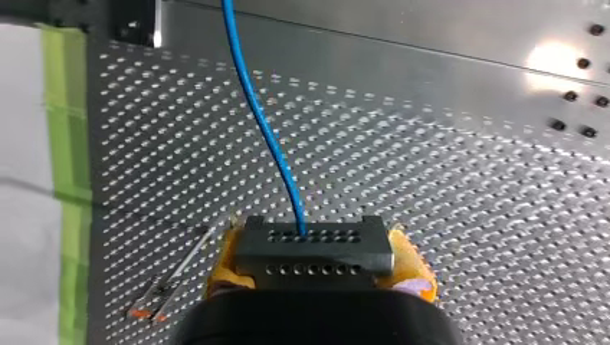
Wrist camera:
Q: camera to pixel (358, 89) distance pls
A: 447 millimeters
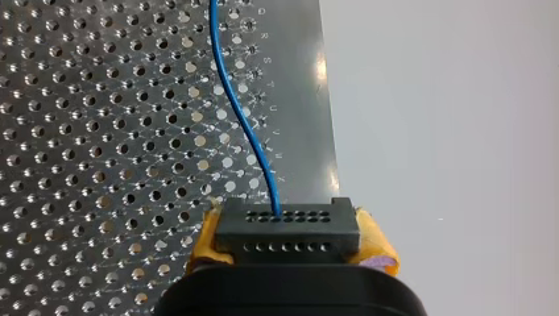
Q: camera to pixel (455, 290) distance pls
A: 356 millimeters
